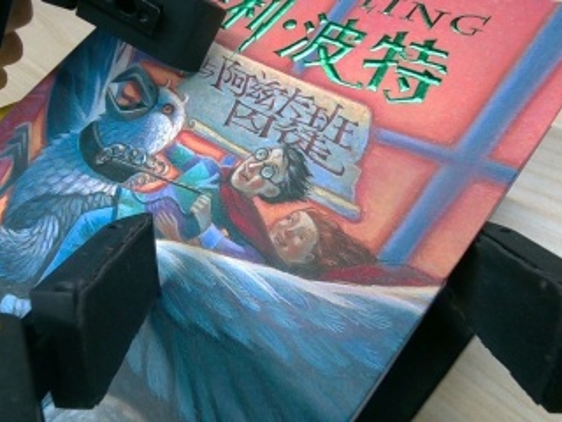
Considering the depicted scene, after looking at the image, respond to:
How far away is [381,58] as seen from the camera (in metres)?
0.10

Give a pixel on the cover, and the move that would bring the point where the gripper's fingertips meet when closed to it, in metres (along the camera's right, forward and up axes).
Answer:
[266, 176], offset (-0.009, -0.020, 0.015)

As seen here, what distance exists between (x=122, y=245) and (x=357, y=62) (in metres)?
0.07

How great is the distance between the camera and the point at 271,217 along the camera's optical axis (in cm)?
8.8

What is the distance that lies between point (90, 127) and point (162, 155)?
3.6 centimetres

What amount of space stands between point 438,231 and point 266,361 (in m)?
0.04

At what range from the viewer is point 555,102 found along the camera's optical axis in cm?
8.1

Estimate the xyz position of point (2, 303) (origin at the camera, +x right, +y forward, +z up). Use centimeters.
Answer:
(-7.7, 10.3, -2.6)

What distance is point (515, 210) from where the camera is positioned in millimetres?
151

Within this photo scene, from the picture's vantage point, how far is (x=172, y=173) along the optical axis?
0.333 ft

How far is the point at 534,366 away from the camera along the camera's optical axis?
0.214 feet

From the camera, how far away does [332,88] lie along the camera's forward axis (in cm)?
9.8

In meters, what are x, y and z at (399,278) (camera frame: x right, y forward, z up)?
(0.023, 0.075, -0.013)

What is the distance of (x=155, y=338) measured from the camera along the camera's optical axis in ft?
0.28

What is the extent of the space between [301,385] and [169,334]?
0.03 metres

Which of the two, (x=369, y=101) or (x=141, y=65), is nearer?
(x=369, y=101)

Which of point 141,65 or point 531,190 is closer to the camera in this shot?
point 141,65

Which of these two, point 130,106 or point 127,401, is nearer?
point 127,401
